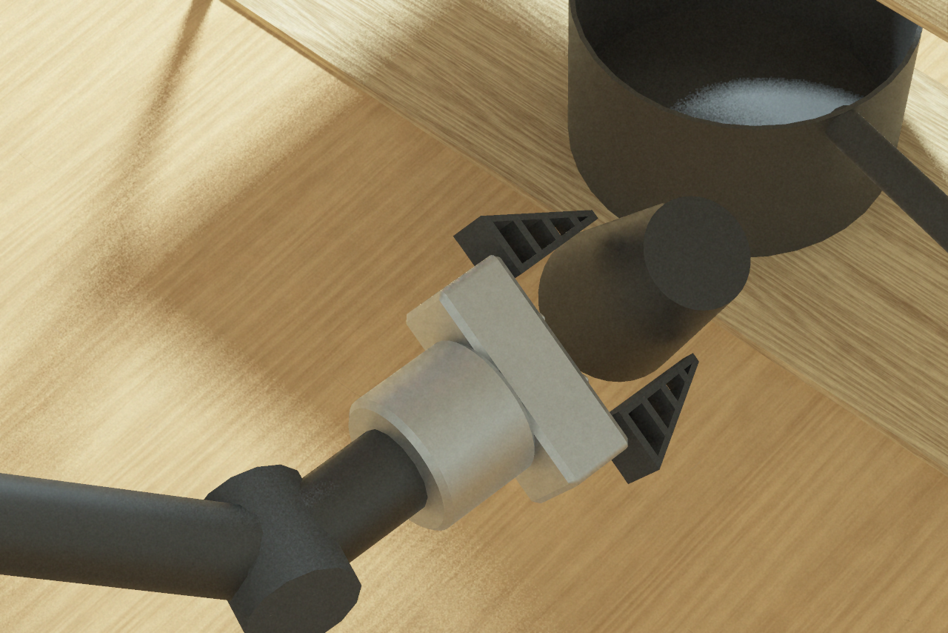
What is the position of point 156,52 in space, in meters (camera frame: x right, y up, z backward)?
(-0.192, 0.159, -1.894)

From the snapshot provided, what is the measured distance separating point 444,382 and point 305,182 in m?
0.476

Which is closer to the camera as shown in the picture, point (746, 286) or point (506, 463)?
point (506, 463)

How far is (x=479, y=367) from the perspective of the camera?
4.534 feet

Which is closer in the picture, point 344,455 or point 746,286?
point 344,455

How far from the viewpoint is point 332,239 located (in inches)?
71.16

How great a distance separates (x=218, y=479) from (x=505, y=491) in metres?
0.156

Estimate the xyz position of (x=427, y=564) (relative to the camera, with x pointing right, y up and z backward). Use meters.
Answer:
(-0.025, -0.132, -1.673)

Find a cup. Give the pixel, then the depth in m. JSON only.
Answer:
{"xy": [643, 285], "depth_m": 1.410}

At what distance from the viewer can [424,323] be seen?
4.650 feet

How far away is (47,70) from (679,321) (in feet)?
1.971

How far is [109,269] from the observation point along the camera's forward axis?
5.882 feet

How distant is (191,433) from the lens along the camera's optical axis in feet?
5.655

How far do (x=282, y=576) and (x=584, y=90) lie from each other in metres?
0.521

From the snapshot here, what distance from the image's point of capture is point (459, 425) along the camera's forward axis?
136.8 centimetres

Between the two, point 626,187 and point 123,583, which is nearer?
point 123,583

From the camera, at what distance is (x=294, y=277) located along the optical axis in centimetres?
179.0

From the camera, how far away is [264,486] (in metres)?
1.351
